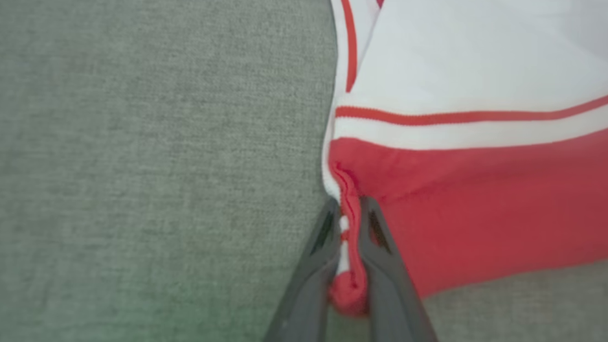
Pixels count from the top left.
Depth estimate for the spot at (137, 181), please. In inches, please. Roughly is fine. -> 4 in
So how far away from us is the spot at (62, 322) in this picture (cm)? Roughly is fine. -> 9 cm
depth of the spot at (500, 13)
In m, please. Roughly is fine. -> 0.15 m
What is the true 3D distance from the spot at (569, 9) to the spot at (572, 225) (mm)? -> 118 mm
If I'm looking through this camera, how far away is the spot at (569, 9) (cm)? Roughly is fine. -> 15 cm
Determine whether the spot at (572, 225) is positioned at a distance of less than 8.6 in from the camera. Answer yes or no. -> yes
